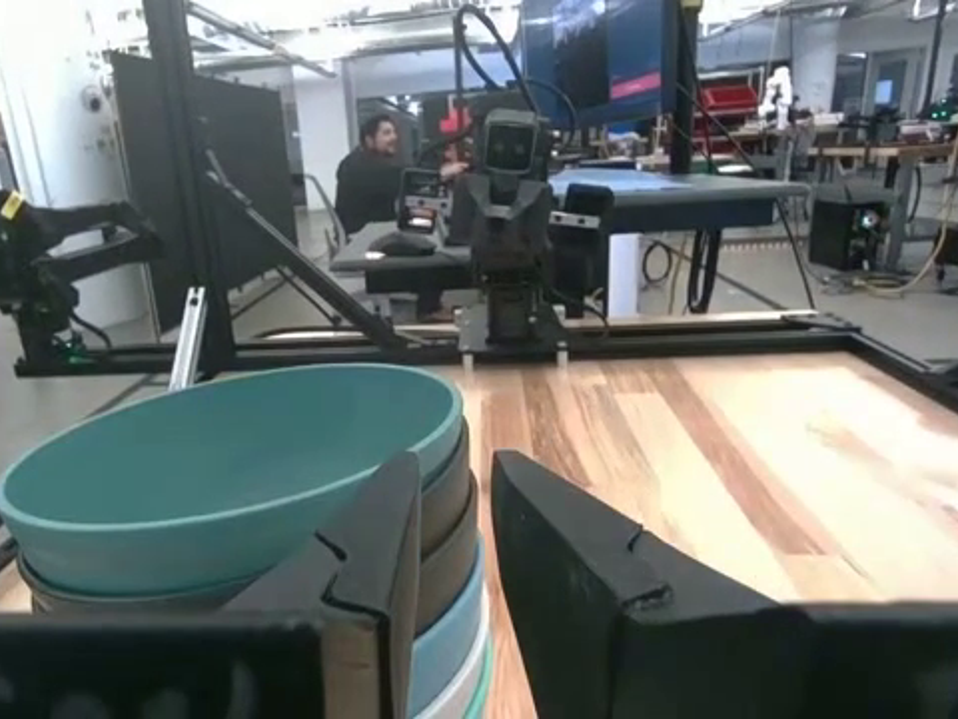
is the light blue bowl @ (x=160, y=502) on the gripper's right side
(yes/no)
No

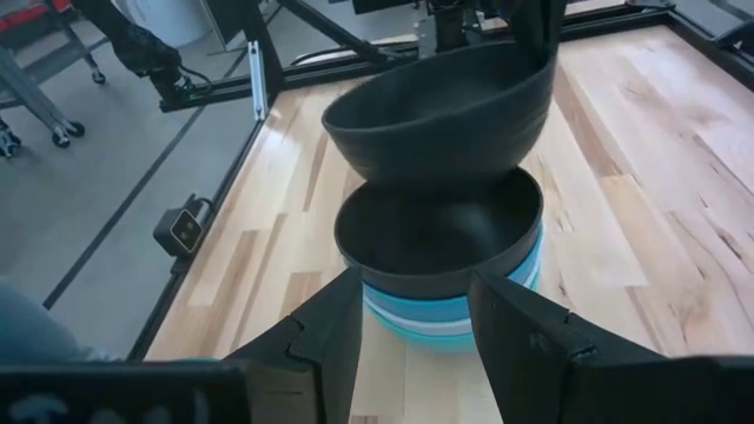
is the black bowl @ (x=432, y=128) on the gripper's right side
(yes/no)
Yes

